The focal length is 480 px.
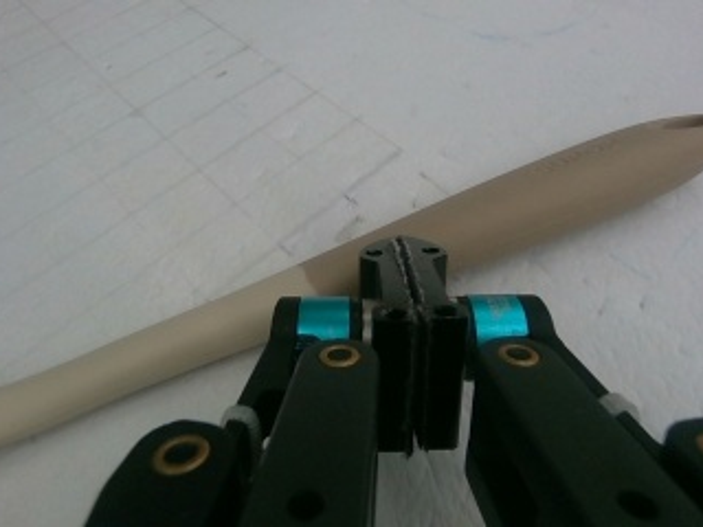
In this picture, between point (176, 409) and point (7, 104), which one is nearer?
point (176, 409)

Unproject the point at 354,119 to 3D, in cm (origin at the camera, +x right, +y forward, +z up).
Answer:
(0.1, 15.2, 4.6)

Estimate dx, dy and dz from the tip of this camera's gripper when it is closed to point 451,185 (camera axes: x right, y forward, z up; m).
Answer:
(0.020, 0.023, 0.029)

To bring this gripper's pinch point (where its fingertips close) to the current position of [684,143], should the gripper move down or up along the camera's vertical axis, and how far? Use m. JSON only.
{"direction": "up", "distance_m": 0.032}

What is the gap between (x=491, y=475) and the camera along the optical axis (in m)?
0.066

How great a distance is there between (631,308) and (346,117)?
9.8cm

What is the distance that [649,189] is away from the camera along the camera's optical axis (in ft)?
0.351

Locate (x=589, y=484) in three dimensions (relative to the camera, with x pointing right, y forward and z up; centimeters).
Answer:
(2.3, 4.5, -2.1)

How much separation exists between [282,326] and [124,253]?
0.247ft

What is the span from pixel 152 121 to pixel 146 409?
100 mm

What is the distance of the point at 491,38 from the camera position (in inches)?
6.73

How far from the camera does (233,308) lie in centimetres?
9.6

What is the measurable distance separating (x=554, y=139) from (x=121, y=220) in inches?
5.09

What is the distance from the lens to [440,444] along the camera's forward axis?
7.5 centimetres

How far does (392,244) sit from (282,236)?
0.151 feet

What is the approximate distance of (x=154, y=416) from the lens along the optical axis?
0.322 ft

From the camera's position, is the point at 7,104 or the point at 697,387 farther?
the point at 7,104

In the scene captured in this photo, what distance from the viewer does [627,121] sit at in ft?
0.476

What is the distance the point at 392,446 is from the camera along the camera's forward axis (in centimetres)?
7.5

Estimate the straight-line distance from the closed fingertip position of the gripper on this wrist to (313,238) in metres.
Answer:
0.028

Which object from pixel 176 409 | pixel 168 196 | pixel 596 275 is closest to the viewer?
pixel 176 409

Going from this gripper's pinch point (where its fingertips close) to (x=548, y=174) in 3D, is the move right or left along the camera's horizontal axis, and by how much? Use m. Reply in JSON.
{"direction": "right", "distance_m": 0.033}

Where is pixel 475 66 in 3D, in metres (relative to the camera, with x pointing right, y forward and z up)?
(0.042, 0.163, 0.067)

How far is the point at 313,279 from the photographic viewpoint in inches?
3.88

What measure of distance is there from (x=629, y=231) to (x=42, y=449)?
14.9 centimetres

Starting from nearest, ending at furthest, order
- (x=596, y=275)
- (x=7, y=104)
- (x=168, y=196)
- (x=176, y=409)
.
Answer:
(x=176, y=409) → (x=596, y=275) → (x=168, y=196) → (x=7, y=104)

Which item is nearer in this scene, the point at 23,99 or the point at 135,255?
the point at 135,255
